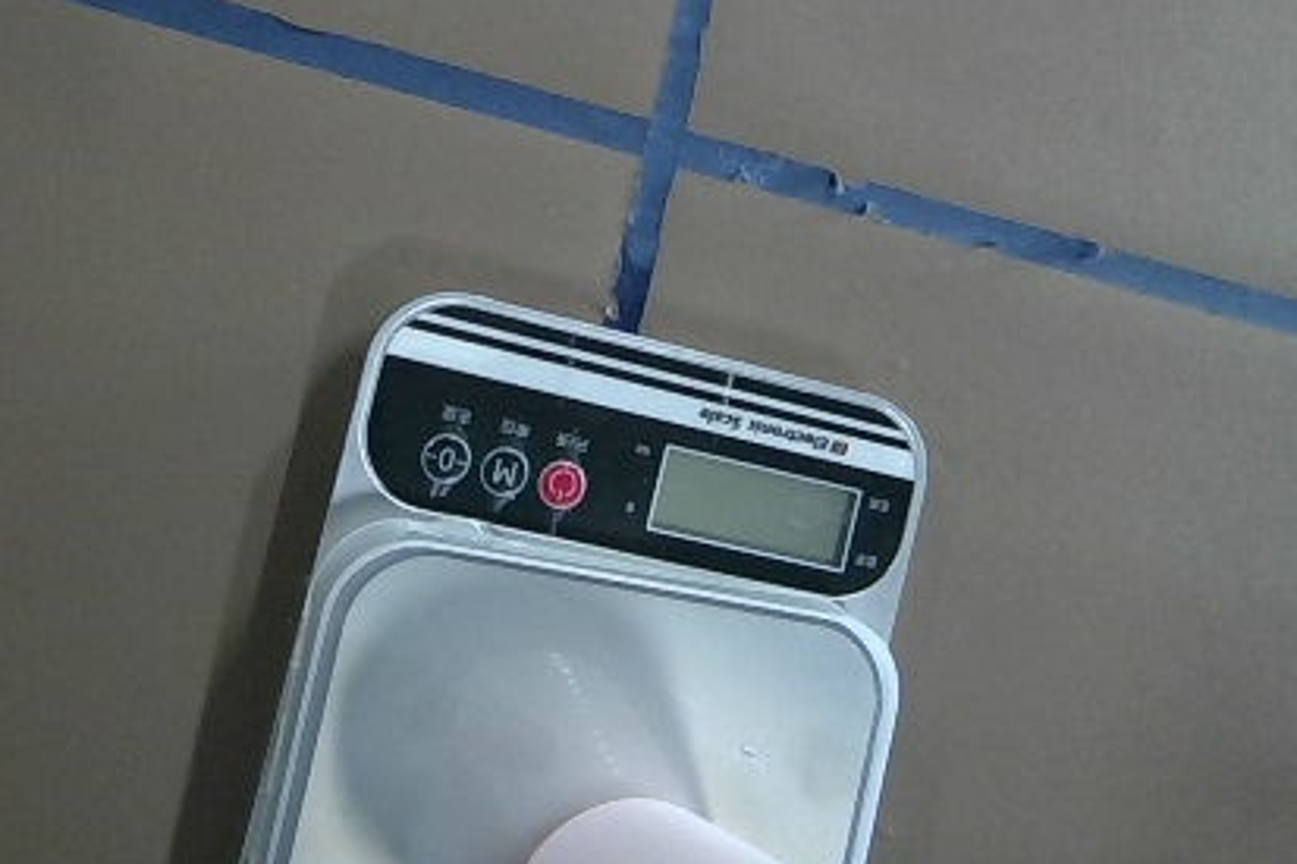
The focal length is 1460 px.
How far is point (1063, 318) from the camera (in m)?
0.408
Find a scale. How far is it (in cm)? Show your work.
Position in the image: (613, 554)
Edges: (298, 634), (882, 785)
Size in the image = sqrt((882 - 298)**2 + (785 - 634)**2) = 603 px
Physical size ~ 14.8 cm
Distance = focal length * physical size / size in the image = 1460 * 14.8 / 603 = 35.8 cm
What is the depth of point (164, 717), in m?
0.347
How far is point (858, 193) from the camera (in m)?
0.391
